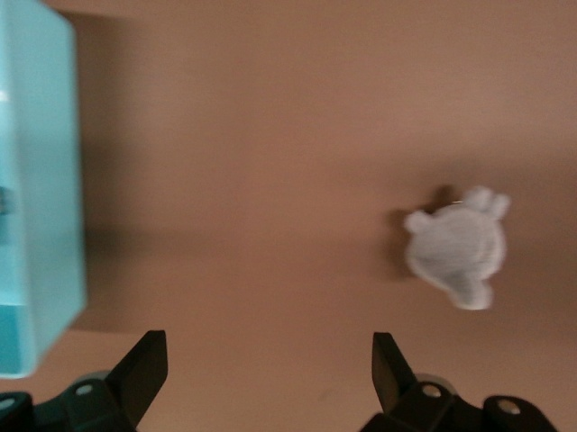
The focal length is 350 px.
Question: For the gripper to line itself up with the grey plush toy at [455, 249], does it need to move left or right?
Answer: Right.

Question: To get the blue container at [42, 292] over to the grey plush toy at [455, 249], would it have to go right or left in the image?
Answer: Right.

